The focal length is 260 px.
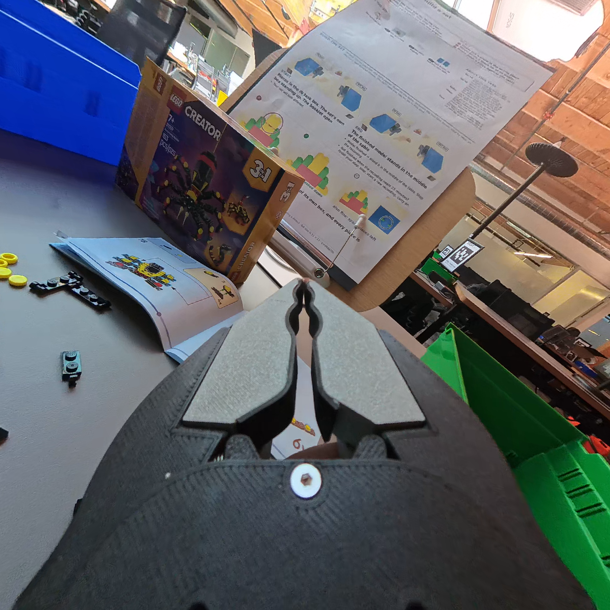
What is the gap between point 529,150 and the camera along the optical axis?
2.09 metres

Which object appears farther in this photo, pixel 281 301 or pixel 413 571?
pixel 281 301

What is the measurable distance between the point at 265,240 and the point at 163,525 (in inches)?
10.62

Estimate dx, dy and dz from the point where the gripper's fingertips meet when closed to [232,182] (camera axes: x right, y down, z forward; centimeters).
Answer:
(-7.0, -10.5, 9.6)

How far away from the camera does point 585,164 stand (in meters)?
4.44

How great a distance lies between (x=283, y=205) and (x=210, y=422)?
0.24 metres

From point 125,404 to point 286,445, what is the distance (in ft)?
0.36

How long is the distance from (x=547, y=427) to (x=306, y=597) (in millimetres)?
452

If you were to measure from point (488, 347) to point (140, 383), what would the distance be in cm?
202.8

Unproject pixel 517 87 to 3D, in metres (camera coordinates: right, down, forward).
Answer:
(0.293, -0.300, 0.354)

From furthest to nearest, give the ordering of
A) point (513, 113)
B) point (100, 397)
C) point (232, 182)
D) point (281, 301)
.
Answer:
point (513, 113), point (232, 182), point (100, 397), point (281, 301)

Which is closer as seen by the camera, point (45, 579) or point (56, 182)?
point (45, 579)

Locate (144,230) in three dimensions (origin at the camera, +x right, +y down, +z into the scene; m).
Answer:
(-0.178, -0.082, 0.283)

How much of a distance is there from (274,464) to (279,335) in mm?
46

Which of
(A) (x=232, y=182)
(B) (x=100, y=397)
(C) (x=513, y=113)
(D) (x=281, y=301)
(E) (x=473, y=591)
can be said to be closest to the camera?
(E) (x=473, y=591)

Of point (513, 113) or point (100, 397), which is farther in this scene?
point (513, 113)

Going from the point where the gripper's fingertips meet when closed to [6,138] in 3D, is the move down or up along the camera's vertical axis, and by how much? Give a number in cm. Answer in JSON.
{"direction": "up", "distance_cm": 15.7}

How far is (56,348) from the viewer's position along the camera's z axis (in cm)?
14.9

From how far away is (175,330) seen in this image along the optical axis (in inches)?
7.74

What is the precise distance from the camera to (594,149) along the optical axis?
3722 millimetres

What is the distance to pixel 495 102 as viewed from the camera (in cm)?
34.2

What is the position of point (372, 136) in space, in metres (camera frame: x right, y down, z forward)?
(0.086, -0.214, 0.325)

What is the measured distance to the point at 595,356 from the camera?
13.040ft

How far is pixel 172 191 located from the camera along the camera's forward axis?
0.922 ft

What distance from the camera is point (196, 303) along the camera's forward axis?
0.724 ft

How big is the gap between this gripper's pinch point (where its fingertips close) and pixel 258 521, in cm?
12.0

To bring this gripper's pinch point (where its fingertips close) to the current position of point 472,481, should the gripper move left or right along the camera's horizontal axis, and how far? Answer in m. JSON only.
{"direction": "right", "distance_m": 0.035}
